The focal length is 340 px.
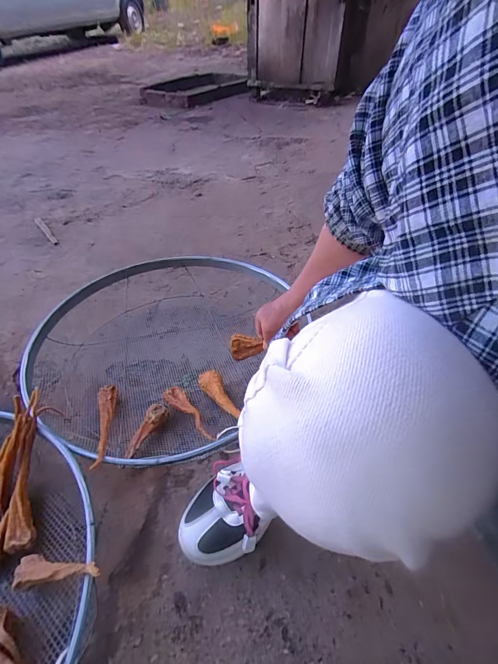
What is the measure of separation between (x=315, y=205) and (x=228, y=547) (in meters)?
1.163

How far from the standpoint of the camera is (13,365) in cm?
70.1

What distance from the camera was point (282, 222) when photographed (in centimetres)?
121.8

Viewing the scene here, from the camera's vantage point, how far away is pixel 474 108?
0.106m

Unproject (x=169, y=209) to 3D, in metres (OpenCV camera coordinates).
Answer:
(-0.304, -0.459, 1.289)

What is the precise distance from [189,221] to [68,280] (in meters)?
0.463

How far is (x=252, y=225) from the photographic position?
119.1 cm

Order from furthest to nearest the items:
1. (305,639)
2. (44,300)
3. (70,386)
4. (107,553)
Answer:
1. (44,300)
2. (70,386)
3. (107,553)
4. (305,639)

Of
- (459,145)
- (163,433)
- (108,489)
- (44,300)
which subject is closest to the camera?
(459,145)

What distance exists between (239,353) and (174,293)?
0.358m

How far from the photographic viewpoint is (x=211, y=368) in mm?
675

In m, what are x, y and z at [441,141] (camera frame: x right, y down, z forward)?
(0.066, -0.065, 0.118)

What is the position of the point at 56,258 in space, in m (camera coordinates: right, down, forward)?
(-0.609, -0.229, 1.063)

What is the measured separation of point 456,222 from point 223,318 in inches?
27.28

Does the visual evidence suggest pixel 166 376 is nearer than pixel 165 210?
Yes

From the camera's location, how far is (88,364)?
699 mm

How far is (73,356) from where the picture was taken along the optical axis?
0.709 meters

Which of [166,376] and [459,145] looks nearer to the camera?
[459,145]

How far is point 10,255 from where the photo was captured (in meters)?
1.055

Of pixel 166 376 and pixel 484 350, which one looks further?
pixel 166 376

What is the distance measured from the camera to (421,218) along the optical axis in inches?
5.21

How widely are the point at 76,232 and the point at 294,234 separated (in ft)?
2.475

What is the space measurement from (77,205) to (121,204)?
0.581 feet
